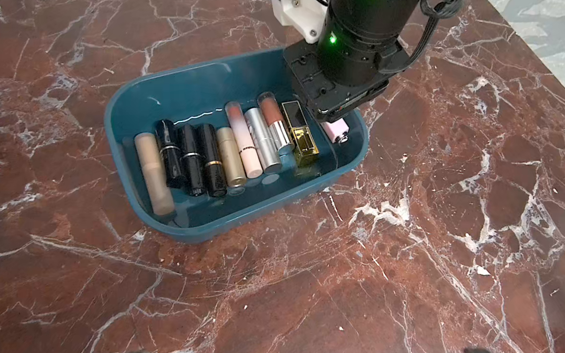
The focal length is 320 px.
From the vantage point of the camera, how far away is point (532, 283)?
0.38 metres

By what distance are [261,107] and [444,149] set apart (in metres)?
0.26

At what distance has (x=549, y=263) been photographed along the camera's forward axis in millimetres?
391

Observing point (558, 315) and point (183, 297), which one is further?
point (558, 315)

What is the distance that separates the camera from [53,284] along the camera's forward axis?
0.30 metres

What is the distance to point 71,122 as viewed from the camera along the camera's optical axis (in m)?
0.37

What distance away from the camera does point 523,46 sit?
596 millimetres

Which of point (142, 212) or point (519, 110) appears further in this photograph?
point (519, 110)

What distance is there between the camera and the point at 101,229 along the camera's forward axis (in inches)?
12.76

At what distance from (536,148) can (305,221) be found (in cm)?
40.3

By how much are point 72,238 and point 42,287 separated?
0.04m

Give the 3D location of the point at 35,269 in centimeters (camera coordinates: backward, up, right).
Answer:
(-30.0, -7.8, -21.9)

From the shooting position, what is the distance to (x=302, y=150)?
1.236 ft

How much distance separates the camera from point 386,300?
33.7 cm

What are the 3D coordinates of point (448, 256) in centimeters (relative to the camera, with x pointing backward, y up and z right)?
(-37.2, -9.1, 20.2)

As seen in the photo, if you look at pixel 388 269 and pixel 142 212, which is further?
pixel 388 269

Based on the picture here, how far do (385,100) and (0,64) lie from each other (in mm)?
476
